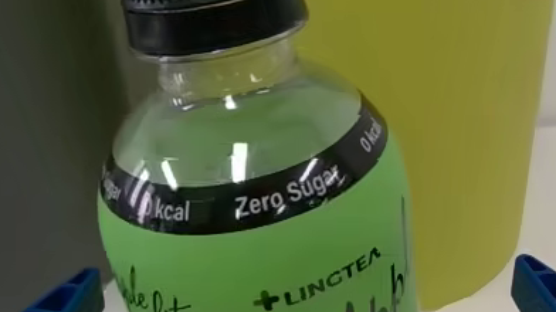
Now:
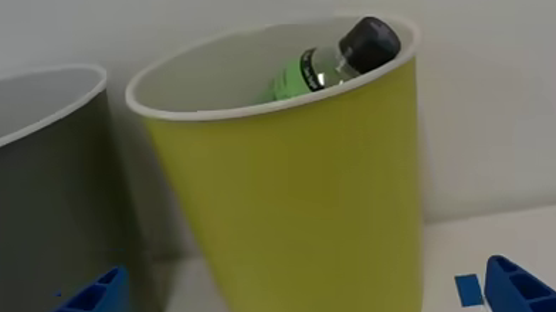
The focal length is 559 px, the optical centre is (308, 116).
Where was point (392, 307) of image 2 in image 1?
[494, 211]
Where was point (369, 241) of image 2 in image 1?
[481, 95]
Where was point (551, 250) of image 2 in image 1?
out of view
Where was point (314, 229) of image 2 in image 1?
[400, 56]
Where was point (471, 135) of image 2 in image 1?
out of view
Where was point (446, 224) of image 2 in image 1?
[540, 130]
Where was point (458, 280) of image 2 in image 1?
out of view
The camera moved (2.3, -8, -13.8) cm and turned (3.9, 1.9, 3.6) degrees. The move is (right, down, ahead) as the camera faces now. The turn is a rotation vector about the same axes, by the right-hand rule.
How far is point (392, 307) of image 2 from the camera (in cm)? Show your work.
In image 1: (494, 211)
Lens distortion: small
With the camera's turn undone = (494, 211) rotated by (-3.9, -1.9, -3.6) degrees = (483, 238)
Shift in x = 483 - 392 = 91 px
Pixels from centre = 483 - 308 = 175 px
Depth = (focal length × move right - pixels from centre × move ahead) / shift = (559 × 2.3 - 175 × (-13.8)) / 91 = (1285.7 - (-2415)) / 91 = 3700.7 / 91 = 40.7 cm
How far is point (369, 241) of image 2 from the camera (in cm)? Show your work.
In image 1: (481, 95)
Lens distortion: small
With the camera's turn undone = (481, 95) rotated by (-3.9, -1.9, -3.6) degrees = (460, 123)
Shift in y = 123 - 241 = -118 px
Pixels from centre = 123 - 116 = 7 px
Depth = (focal length × move down - pixels from centre × move ahead) / shift = (559 × (-8) - 7 × (-13.8)) / (-118) = (-4472 - (-96.6)) / (-118) = -4375.4 / (-118) = 37.1 cm
